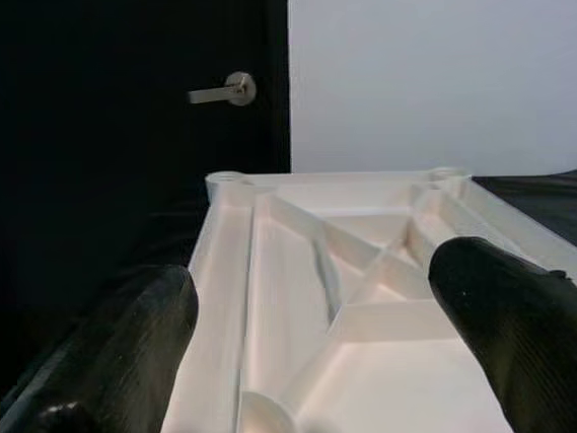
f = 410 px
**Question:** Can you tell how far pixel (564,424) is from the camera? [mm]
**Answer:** It's roughly 62 mm from the lens.

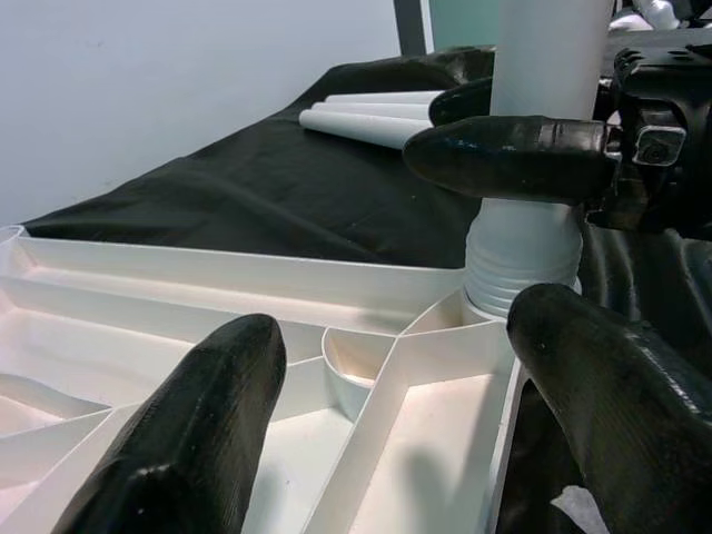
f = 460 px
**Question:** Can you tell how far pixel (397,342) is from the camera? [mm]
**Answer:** It's roughly 205 mm from the lens.

